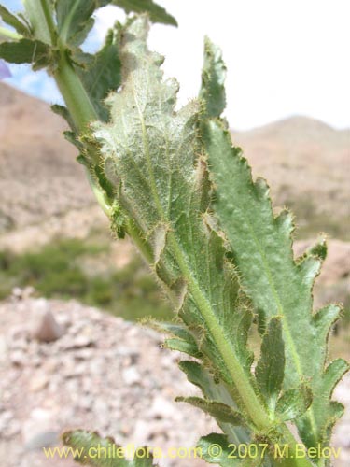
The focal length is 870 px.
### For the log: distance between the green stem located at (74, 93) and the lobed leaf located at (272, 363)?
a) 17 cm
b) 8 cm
b)

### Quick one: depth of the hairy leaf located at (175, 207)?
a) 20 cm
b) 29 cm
a)

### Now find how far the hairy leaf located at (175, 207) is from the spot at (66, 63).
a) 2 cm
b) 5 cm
b)

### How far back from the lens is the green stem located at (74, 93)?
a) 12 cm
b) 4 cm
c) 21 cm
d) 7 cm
c)

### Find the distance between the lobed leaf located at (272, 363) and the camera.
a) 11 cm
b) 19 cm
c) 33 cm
b)

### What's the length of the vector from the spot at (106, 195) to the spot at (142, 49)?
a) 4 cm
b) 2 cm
a)

